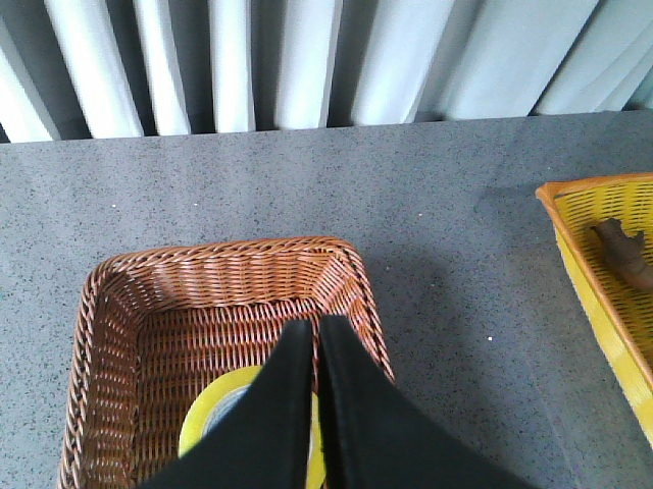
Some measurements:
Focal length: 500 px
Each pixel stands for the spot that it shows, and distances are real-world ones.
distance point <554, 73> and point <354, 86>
That's roughly 25.5cm.
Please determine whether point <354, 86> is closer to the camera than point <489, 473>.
Nope
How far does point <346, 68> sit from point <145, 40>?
About 23.0cm, straight-line.
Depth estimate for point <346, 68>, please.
The depth is 61.0cm.
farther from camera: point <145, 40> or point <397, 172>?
My answer is point <397, 172>.
